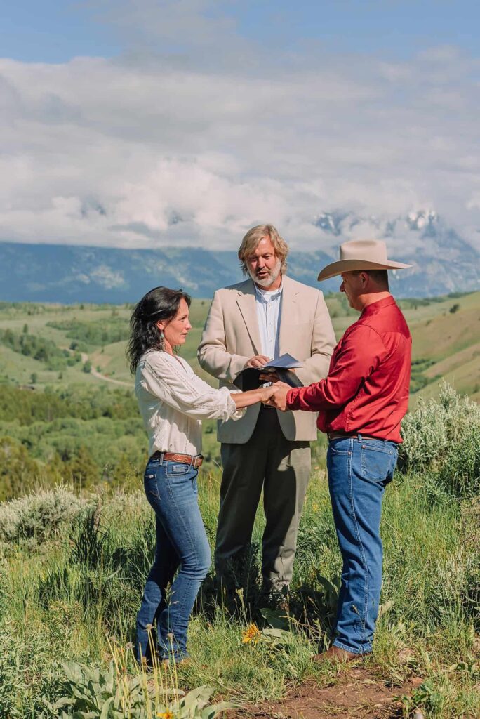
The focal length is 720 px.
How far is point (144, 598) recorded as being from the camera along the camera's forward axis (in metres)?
4.21

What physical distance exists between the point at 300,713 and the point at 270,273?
2.76 meters

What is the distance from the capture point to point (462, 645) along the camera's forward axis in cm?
385

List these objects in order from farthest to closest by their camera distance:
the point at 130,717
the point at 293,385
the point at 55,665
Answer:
the point at 293,385 → the point at 55,665 → the point at 130,717

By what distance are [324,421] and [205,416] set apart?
0.66 m

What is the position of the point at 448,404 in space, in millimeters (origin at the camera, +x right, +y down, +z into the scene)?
(2671, 579, 9195)

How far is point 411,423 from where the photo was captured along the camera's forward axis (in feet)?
27.3

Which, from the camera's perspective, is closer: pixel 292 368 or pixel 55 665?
pixel 55 665

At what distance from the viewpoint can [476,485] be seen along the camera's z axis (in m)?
6.60

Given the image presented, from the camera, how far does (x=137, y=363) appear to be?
411 centimetres

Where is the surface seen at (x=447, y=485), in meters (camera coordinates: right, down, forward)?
(1.97, 1.20, 6.84)

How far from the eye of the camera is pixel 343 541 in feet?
12.6

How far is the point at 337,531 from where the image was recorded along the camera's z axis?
3916mm

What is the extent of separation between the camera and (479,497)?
20.0 ft

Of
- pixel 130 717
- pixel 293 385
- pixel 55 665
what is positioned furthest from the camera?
pixel 293 385

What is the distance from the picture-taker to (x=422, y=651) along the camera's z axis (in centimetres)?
365

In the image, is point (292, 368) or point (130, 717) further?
point (292, 368)

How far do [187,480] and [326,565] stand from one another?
172cm

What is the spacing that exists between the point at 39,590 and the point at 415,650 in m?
2.87

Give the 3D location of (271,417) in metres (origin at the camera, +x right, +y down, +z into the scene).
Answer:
(0.21, 0.39, 4.89)

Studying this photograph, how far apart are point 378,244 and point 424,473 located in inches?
158

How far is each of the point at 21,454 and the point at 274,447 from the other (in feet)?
251
